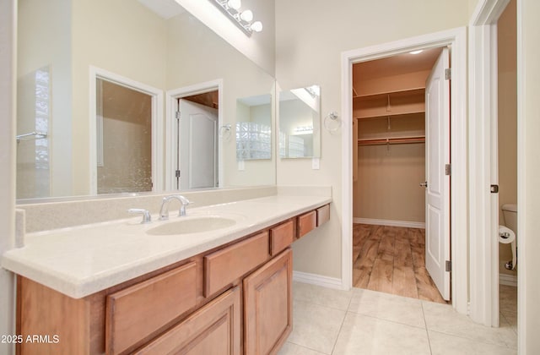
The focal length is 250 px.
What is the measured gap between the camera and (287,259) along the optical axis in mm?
1358

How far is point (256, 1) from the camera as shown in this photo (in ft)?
7.07

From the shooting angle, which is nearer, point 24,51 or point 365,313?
point 24,51

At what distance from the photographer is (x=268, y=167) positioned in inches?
93.0

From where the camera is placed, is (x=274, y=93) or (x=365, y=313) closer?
(x=365, y=313)

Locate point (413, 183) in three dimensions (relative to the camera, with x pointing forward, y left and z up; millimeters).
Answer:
(4324, -2503, -111)

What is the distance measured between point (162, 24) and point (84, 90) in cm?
61

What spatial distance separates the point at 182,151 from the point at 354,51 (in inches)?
63.9

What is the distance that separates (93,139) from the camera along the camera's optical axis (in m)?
1.06

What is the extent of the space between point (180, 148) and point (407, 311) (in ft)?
6.39

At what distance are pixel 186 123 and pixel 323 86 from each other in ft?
4.21

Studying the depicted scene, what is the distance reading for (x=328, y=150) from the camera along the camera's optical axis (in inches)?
86.1

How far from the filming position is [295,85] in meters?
2.33

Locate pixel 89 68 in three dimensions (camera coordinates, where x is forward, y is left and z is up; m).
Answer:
(1.04, 0.76, 0.46)

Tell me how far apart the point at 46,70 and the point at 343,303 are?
2.19 metres

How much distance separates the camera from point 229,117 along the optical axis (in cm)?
193

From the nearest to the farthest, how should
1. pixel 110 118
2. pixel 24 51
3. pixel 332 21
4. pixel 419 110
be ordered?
pixel 24 51
pixel 110 118
pixel 332 21
pixel 419 110

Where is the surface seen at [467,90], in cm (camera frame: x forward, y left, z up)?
(171, -137, 60)

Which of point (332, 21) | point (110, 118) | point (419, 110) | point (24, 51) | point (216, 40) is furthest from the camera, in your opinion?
point (419, 110)

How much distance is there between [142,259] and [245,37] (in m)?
2.00

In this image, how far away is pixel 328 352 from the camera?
4.57 feet

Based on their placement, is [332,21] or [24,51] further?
[332,21]

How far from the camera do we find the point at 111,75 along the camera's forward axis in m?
1.12
